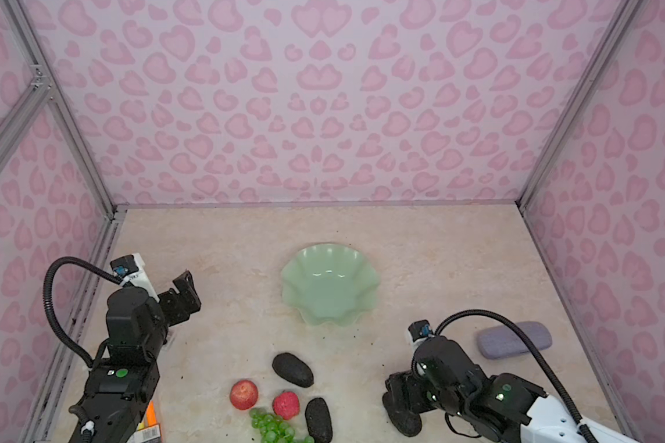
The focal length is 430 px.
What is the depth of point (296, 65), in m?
0.97
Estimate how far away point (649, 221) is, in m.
0.85
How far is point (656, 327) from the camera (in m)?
0.84
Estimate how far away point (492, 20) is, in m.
0.89
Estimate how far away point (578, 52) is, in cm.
93.7
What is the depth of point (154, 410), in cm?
86.5
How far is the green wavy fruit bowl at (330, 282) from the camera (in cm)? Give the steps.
Actual span ≈ 22.9 cm
Edge pixels: (281, 282), (379, 282)
Span in the image = 379 - 281 = 98 px
Distance from the camera = focal length × actual span / span in the image = 430 × 22.9 / 98 = 100.5 cm
